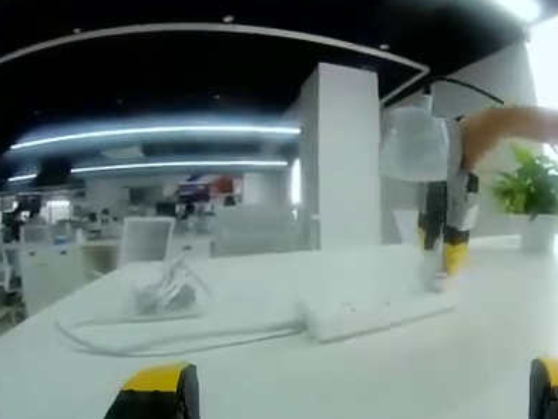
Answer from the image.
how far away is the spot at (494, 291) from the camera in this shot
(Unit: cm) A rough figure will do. about 35 centimetres
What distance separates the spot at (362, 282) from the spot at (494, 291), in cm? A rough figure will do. about 22 centimetres
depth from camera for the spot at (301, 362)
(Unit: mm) about 242 millimetres
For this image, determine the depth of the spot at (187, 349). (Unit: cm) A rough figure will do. about 27 centimetres
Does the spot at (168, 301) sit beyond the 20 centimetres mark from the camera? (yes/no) yes
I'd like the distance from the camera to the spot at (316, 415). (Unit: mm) about 164 millimetres
